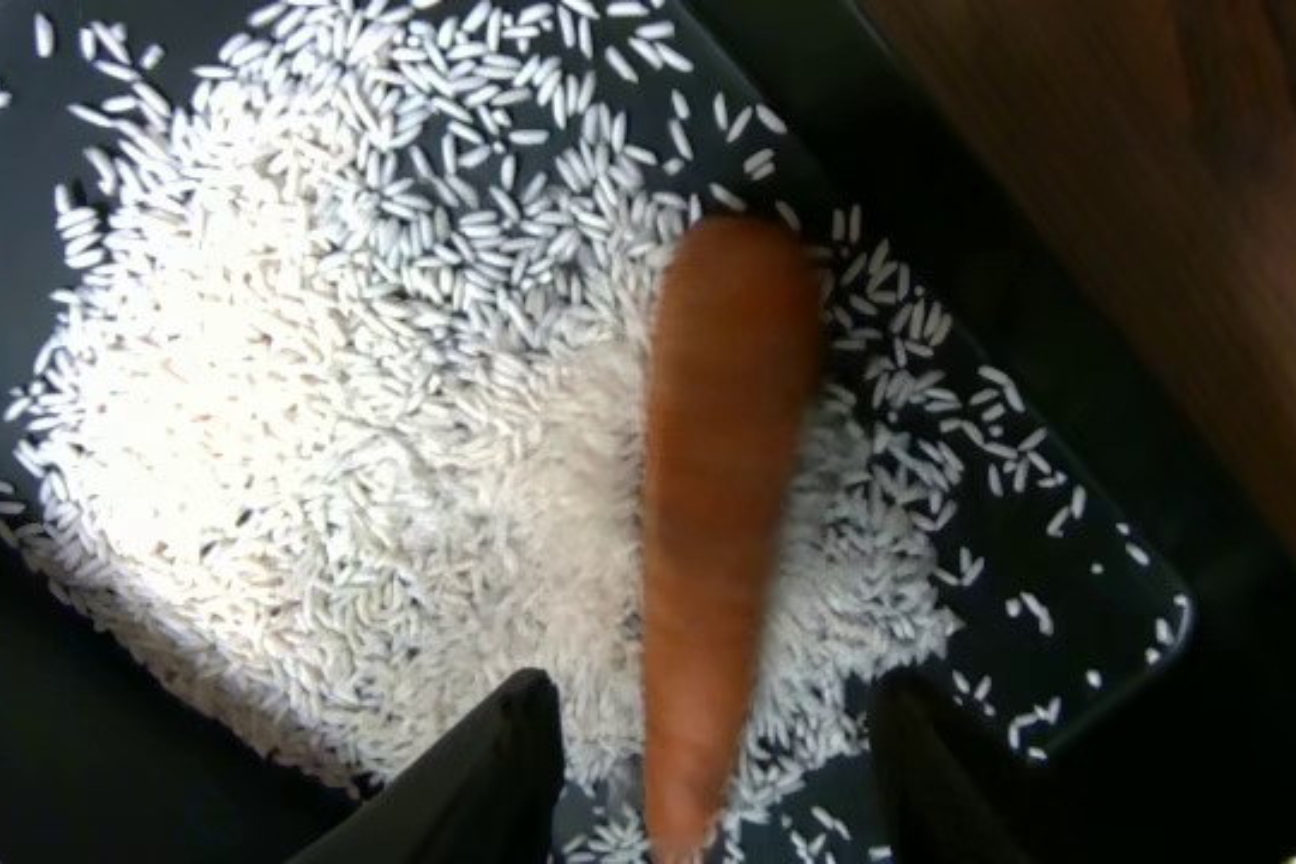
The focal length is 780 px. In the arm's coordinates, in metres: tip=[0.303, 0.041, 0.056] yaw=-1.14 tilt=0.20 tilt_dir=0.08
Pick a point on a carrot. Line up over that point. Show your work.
Carrot: at (738, 320)
Spot straight below the gripper: (687, 568)
Offset right in the picture ≈ 0.008 m
Offset up in the picture ≈ 0.043 m
Picture right, in the arm's axes = (cos(yaw), sin(yaw)) = (cos(-1.14), sin(-1.14)) = (0.418, -0.909)
Picture up, in the arm's axes = (-sin(yaw), cos(yaw)) = (0.909, 0.418)
Move = offset right × picture right + offset up × picture up = 0.008 × (0.418, -0.909) + 0.043 × (0.909, 0.418) = (0.042, 0.011) m
Target = tip + move = (0.303, 0.041) + (0.042, 0.011) = (0.345, 0.052) m
Distance to move = √(0.042² + 0.011²) = 0.043 m
Lined up to begin with (within 0.02 m)? 0.043 ≥ 0.02, so no
